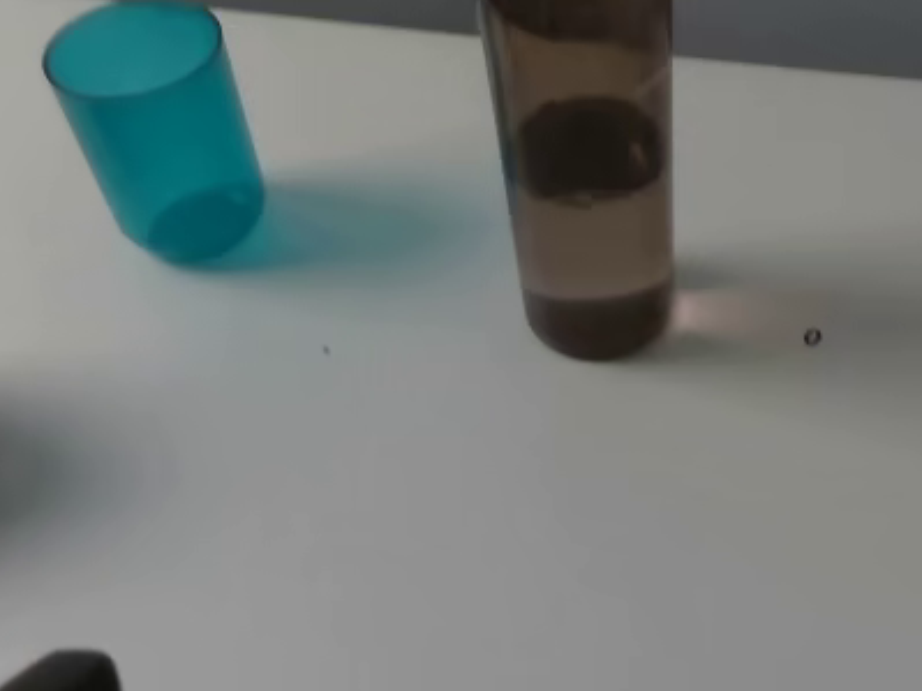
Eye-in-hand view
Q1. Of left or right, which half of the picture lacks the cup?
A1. right

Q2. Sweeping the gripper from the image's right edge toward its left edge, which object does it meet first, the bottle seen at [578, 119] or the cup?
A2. the bottle

